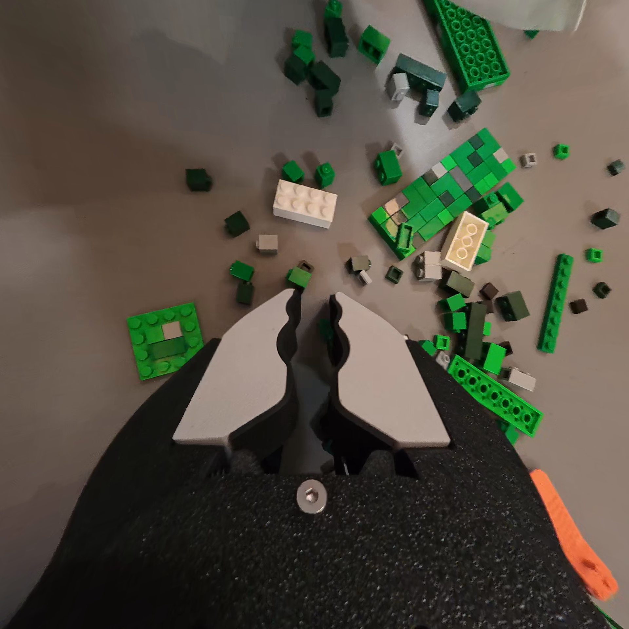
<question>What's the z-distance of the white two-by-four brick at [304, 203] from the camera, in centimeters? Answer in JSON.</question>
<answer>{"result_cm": 14.2}</answer>
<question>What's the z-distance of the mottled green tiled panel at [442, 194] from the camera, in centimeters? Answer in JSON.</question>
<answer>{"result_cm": 15.7}</answer>
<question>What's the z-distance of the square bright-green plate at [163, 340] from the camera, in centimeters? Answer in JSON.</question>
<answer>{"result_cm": 13.1}</answer>
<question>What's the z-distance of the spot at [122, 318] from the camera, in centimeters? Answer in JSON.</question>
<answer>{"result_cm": 13.3}</answer>
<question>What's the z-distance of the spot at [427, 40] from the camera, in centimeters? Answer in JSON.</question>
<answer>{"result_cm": 17.1}</answer>
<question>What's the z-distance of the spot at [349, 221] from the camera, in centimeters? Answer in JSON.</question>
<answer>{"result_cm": 15.4}</answer>
